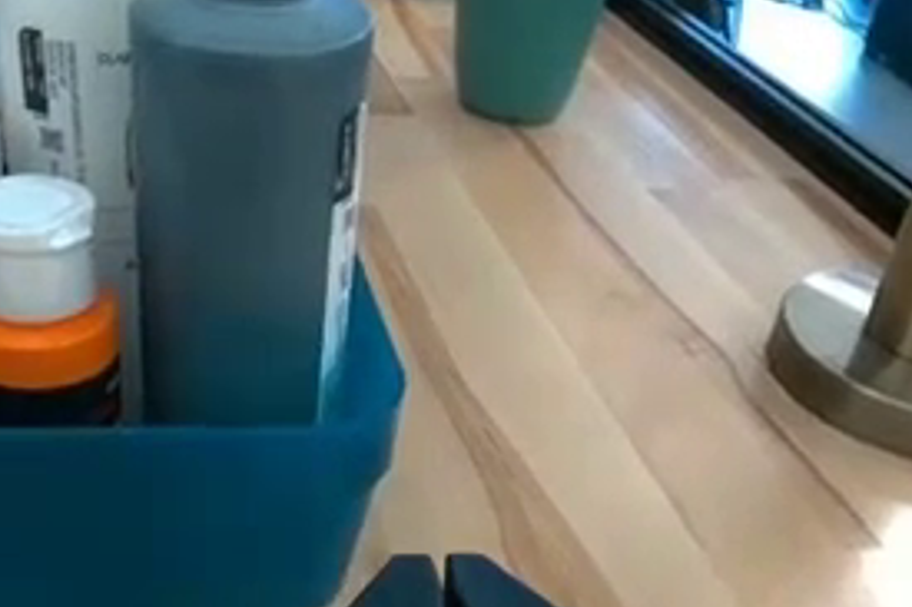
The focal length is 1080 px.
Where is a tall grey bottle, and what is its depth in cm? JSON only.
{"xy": [250, 41], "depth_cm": 20.3}
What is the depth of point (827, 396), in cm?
36.0
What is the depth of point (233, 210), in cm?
22.3
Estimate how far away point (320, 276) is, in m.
0.237
